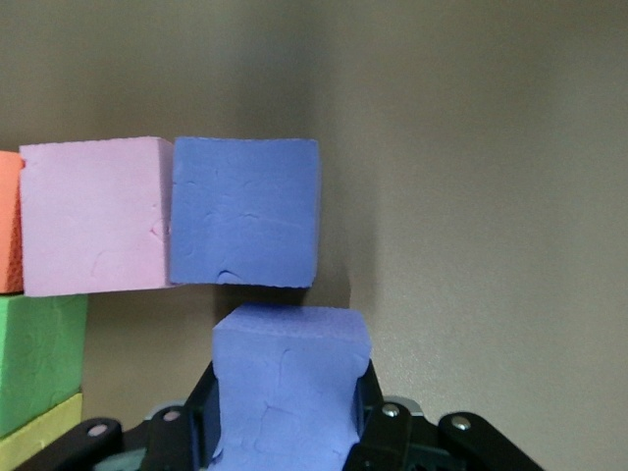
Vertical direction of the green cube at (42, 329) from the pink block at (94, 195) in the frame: down
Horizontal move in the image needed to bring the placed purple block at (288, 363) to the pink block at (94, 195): left.
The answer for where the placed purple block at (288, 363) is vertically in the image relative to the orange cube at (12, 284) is down.
